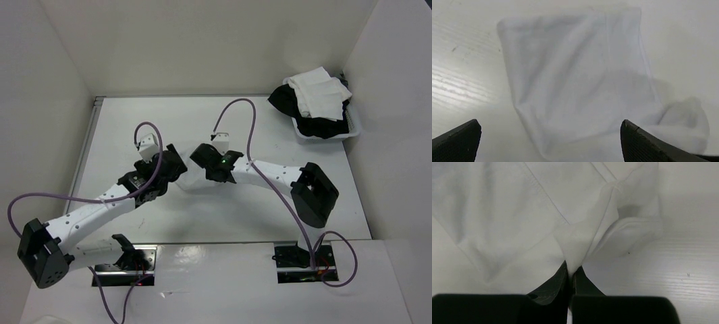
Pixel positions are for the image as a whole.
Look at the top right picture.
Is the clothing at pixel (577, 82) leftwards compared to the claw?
No
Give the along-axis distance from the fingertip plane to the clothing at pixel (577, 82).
Approx. 5.4 in
